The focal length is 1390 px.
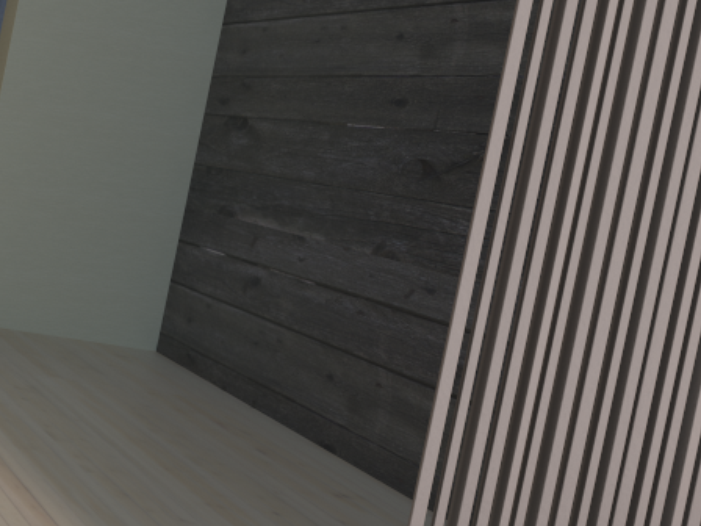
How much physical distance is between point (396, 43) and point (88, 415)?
1374mm

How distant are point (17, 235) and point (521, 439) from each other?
3.55m

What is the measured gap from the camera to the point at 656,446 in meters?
1.87

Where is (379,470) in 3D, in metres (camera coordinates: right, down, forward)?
(0.07, 0.55, 3.72)

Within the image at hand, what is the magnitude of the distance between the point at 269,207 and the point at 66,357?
0.86 m

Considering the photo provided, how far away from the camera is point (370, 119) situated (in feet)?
13.4

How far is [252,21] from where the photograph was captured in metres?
4.99

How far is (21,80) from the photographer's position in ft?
16.2

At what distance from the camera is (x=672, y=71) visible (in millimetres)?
1810

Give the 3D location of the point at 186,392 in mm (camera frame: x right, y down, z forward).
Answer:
(-529, 418, 4481)

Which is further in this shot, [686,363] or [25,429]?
[25,429]

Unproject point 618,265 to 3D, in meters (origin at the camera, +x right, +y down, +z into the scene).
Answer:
(0.34, 0.00, 1.80)

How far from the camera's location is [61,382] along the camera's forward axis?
413 centimetres

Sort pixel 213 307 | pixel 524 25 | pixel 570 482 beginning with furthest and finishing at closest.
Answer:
1. pixel 213 307
2. pixel 570 482
3. pixel 524 25

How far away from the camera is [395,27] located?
4039 millimetres

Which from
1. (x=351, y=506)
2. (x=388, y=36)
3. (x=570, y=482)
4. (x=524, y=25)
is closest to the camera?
(x=524, y=25)

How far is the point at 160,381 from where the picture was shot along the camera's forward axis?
15.0 ft

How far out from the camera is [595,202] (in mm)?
1821

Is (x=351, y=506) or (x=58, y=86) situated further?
(x=58, y=86)

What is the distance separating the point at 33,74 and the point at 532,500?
11.6ft

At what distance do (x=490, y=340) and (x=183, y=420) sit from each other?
231cm

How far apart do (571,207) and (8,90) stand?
3541mm
